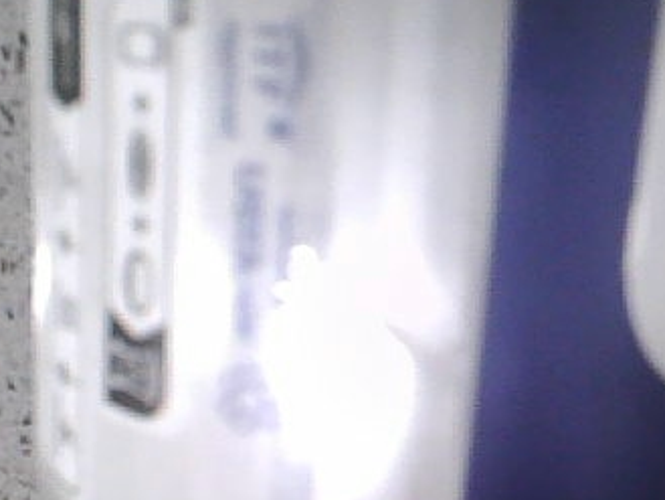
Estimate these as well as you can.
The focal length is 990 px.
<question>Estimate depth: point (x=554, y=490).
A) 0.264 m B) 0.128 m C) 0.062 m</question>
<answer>C)</answer>
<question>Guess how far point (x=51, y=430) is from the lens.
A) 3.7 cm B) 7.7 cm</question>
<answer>B)</answer>
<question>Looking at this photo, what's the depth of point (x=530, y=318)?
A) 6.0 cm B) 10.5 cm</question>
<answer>A)</answer>
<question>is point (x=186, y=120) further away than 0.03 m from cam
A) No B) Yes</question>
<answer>B)</answer>
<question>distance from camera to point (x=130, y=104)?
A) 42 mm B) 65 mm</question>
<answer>B)</answer>
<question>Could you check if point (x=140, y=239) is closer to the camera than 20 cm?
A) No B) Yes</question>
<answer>B)</answer>
